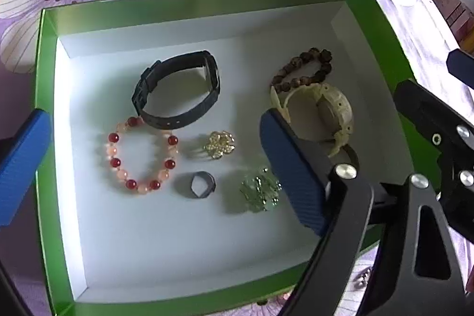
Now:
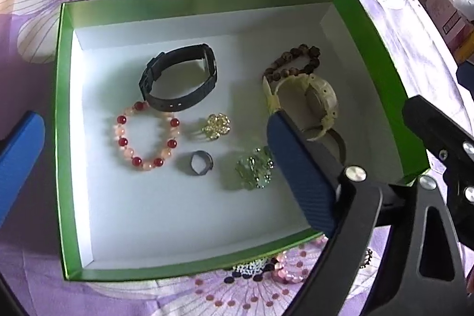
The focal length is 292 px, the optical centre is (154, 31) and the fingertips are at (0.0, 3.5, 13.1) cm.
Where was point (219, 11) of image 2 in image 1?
[222, 13]
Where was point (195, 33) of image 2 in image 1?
[195, 37]
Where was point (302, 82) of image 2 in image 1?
[314, 93]
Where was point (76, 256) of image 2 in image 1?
[66, 288]
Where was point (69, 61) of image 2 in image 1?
[53, 73]
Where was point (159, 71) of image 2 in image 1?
[155, 82]
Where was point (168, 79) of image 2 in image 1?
[165, 91]
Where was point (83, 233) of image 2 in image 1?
[74, 260]
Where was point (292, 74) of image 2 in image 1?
[303, 84]
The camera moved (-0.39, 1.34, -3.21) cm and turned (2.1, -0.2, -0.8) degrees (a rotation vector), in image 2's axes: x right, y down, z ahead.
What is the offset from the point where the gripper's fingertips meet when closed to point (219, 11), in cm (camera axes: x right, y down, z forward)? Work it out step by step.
Match in image 1: (222, 13)
Lens distortion: small
With the camera's turn undone = (222, 13) rotated by (-2.1, 0.2, 0.8) degrees = (223, 25)
Parallax in y = 25 − 11 = 14 px
Pixels from centre = 25 − 31 = -6 px
Depth = (focal length × move down − pixels from centre × move ahead) / parallax = (292 × 1.34 − (-6) × (-3.21)) / 14 = (391.28 − 19.26) / 14 = 372.02 / 14 = 26.6 cm
Right of the camera ≈ 6.1 cm
Down from the camera ≈ -1.9 cm
From the fingertips = (right, down, depth) − fingertips = (6.1, -1.9, 26.6) − (0.0, 3.5, 13.1) = (6.1, -5.4, 13.5) cm
If I closed now, would that point be between the fingertips? no
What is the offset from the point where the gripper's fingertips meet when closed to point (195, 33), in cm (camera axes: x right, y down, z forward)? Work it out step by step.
Match in image 1: (195, 37)
Lens distortion: small
With the camera's turn undone = (195, 37) rotated by (-2.1, 0.2, 0.8) degrees = (196, 48)
Parallax in y = 48 − 33 = 15 px
Pixels from centre = 48 − 31 = 17 px
Depth = (focal length × move down − pixels from centre × move ahead) / parallax = (292 × 1.34 − 17 × (-3.21)) / 15 = (391.28 − (-54.57)) / 15 = 445.85 / 15 = 29.7 cm
Right of the camera = (x − centre x) × depth / focal length = (195 − 154) × 29.7 / 292 = 4.2 cm
Down from the camera = (y − centre y) × depth / focal length = (33 − 31) × 29.7 / 292 = 0.2 cm
From the fingertips = (right, down, depth) − fingertips = (4.2, 0.2, 29.7) − (0.0, 3.5, 13.1) = (4.2, -3.3, 16.6) cm
If I closed now, would that point be between the fingertips? no
